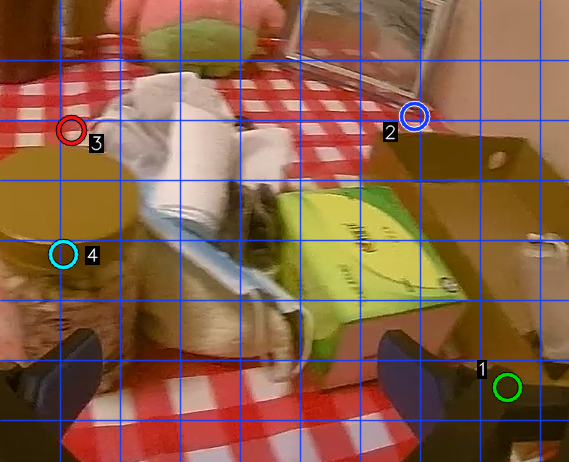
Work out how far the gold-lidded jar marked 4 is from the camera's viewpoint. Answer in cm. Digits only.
26.2
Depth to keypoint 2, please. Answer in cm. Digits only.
74.5
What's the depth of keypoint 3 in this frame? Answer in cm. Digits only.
56.5
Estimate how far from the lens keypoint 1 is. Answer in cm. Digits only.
9.2
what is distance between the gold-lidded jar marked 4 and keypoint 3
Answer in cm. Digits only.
34.7
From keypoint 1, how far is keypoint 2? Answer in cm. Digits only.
69.3
